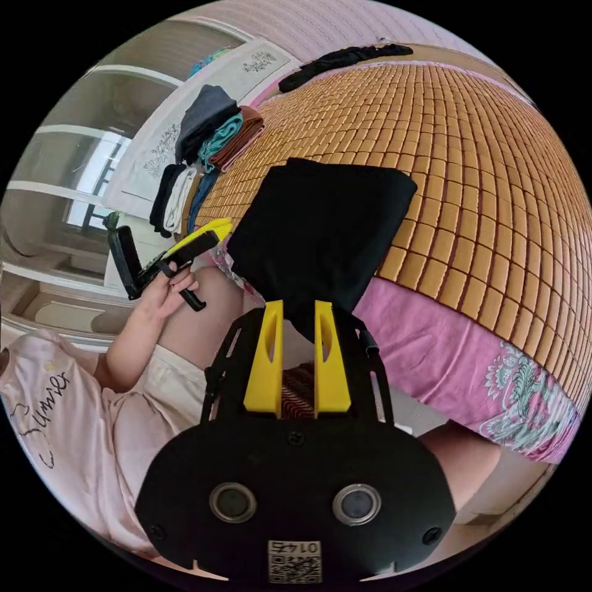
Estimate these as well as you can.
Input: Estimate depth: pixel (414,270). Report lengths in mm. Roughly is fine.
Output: 148 millimetres
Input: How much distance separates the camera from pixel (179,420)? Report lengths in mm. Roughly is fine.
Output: 185 millimetres
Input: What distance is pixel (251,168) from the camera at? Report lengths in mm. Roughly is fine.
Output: 383 millimetres
